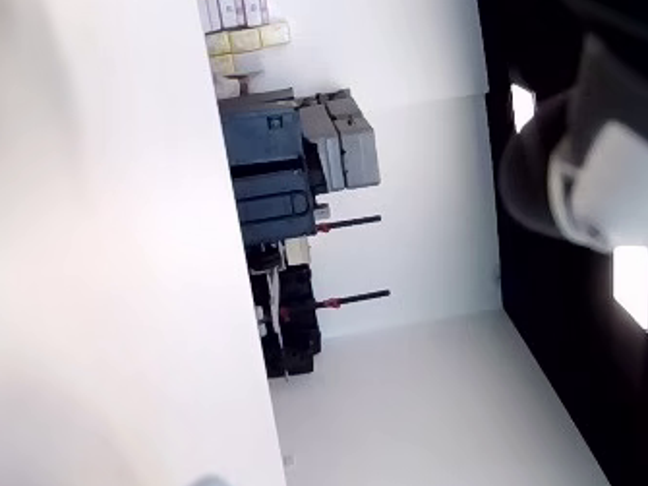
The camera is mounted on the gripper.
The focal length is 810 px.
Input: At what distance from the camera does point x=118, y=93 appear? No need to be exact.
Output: roughly 24 centimeters
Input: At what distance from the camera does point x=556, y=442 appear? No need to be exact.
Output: roughly 398 centimeters
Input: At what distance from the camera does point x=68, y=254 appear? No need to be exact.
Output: roughly 17 centimeters
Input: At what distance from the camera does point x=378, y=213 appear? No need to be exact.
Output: roughly 495 centimeters
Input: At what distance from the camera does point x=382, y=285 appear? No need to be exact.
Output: roughly 515 centimeters
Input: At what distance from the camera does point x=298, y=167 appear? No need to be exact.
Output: roughly 429 centimeters
